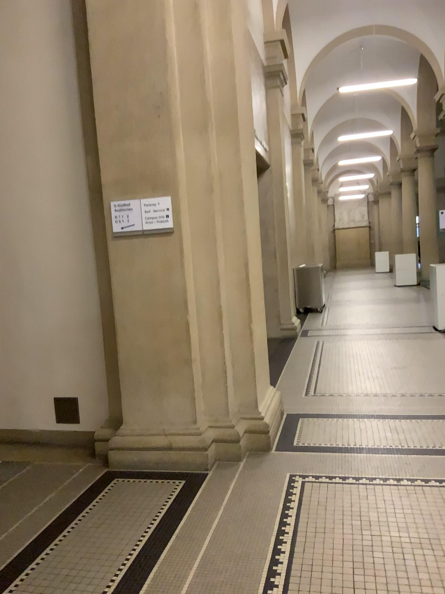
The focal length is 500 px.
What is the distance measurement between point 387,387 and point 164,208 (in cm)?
277

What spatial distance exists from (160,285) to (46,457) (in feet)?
5.35

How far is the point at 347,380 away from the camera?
4.98m

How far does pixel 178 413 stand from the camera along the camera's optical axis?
3.43m

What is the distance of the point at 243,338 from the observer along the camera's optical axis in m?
3.65

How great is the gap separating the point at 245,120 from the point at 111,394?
7.33ft

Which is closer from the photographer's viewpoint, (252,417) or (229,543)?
(229,543)

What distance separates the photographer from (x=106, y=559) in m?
2.35

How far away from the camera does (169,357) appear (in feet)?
11.1

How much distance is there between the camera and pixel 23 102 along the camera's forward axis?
3727 mm

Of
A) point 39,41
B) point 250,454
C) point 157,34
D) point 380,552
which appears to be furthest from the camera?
point 39,41

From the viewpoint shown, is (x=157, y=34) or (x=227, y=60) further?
(x=227, y=60)

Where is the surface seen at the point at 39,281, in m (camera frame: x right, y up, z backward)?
(-1.43, 0.11, -3.85)

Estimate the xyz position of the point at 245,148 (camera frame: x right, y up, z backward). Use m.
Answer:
(0.16, 1.03, -3.48)

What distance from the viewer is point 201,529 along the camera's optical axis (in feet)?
8.38

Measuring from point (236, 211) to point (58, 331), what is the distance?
5.49ft

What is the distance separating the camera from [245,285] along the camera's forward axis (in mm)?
3602

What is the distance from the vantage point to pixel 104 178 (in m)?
3.34

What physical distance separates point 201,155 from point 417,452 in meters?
2.45

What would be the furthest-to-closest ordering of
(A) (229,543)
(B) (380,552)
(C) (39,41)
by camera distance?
(C) (39,41), (A) (229,543), (B) (380,552)

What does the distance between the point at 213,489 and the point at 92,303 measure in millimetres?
1655

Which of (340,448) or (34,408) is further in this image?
(34,408)

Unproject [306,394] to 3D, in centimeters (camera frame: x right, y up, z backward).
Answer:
(78, -94, -472)
